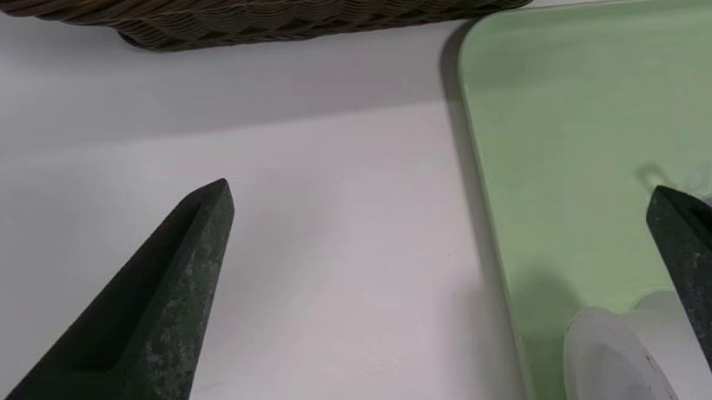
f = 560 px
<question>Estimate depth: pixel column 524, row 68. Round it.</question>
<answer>31 centimetres.</answer>
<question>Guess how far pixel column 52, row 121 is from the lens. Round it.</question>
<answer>30 centimetres.</answer>
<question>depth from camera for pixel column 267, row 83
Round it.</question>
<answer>31 centimetres.</answer>
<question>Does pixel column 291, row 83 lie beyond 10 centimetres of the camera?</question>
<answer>Yes.</answer>
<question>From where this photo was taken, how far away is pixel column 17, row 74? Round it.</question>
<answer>31 centimetres.</answer>
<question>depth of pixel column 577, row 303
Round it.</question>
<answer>28 centimetres.</answer>
